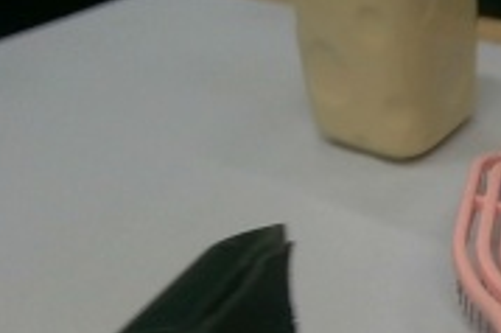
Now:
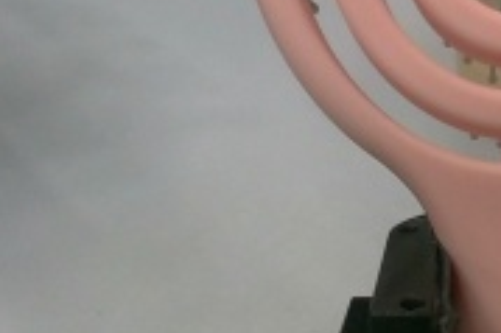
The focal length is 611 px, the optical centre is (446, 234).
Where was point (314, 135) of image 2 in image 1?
[204, 168]
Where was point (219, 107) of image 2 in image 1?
[125, 158]
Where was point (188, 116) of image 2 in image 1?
[99, 166]
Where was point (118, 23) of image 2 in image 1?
[38, 113]
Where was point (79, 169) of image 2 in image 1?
[5, 209]
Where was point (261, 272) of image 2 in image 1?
[160, 255]
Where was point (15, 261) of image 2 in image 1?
out of view
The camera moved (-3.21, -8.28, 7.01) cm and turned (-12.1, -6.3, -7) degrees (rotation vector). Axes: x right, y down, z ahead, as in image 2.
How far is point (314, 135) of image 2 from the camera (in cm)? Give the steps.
Same point in image 1: (204, 168)
Lens distortion: small
Without the rotation = (204, 168) rotated by (12.1, 6.3, 7) degrees = (287, 12)
Parallax in y = 12 − 135 = -123 px
Pixels from centre = 12 − 234 = -222 px
Depth = (focal length × move down − pixels from centre × move ahead) / parallax = (611 × (-8.28) − (-222) × 7.01) / (-123) = (-5059.08 − (-1556.22)) / (-123) = -3502.86 / (-123) = 28.5 cm
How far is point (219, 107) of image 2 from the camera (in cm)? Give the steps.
Same point in image 1: (125, 158)
Lens distortion: small
Without the rotation = (125, 158) rotated by (12.1, 6.3, 7) degrees = (211, -7)
Parallax in y = -7 − 107 = -114 px
Pixels from centre = -7 − 234 = -241 px
Depth = (focal length × move down − pixels from centre × move ahead) / parallax = (611 × (-8.28) − (-241) × 7.01) / (-114) = (-5059.08 − (-1689.41)) / (-114) = -3369.67 / (-114) = 29.6 cm
